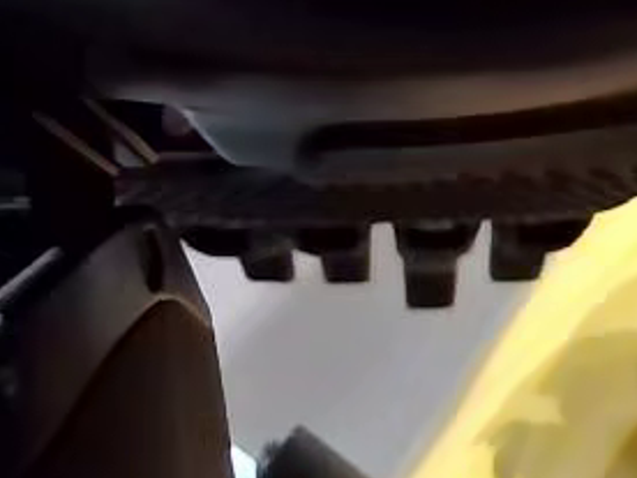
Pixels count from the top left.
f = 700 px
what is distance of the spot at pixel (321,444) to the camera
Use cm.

13.0 cm from the camera.

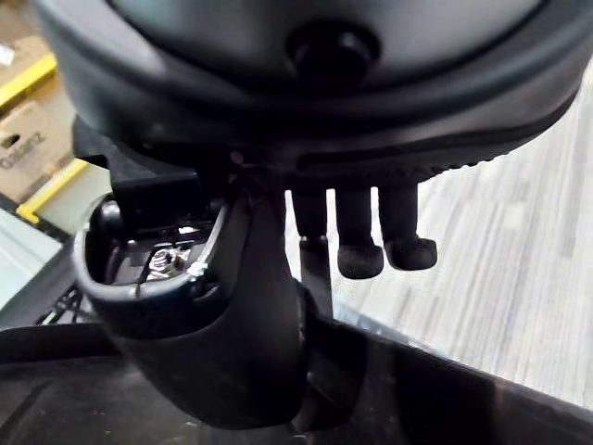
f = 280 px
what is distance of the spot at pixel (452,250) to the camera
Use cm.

18.8 cm from the camera.

